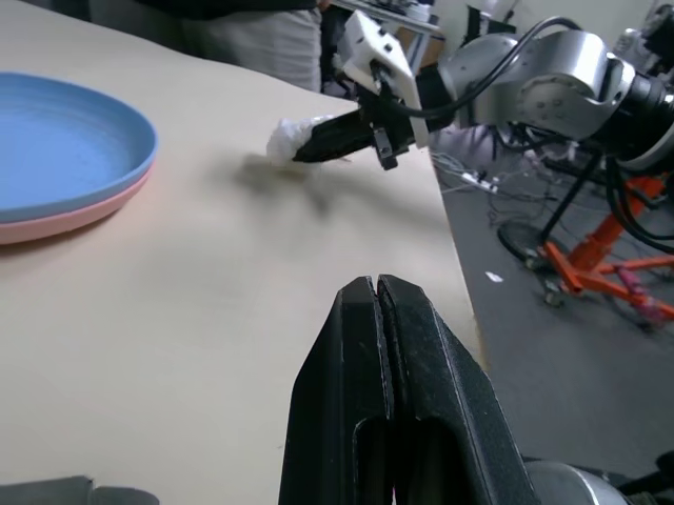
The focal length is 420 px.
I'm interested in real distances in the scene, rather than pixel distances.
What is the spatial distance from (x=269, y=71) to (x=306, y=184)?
45.9 cm

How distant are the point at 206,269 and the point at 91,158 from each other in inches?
5.31

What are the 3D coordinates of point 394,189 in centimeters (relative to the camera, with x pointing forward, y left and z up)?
(41.3, -5.5, 6.3)

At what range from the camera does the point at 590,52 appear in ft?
0.959

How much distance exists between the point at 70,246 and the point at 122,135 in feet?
0.396

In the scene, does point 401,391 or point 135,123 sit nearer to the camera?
point 401,391

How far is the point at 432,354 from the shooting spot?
0.067m

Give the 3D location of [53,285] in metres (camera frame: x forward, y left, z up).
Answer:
(0.211, 0.147, -0.016)

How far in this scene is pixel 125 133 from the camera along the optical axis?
317 millimetres

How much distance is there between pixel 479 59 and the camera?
0.319m

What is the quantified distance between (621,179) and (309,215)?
277mm

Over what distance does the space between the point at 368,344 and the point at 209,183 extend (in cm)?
28.9

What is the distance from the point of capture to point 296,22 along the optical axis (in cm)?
70.3

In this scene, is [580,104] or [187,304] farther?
[580,104]

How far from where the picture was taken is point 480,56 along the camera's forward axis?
32.0 cm

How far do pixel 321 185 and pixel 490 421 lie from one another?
0.329 metres

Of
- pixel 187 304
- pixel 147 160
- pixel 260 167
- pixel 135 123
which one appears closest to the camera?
pixel 187 304

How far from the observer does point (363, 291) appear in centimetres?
8.3

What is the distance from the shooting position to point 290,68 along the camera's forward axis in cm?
73.8

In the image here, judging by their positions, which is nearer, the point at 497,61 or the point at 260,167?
the point at 497,61

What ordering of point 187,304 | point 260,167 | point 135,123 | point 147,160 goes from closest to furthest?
point 187,304
point 147,160
point 135,123
point 260,167

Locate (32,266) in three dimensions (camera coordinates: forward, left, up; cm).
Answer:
(21.7, 16.2, -0.7)

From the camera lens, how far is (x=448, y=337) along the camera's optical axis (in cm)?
7.3
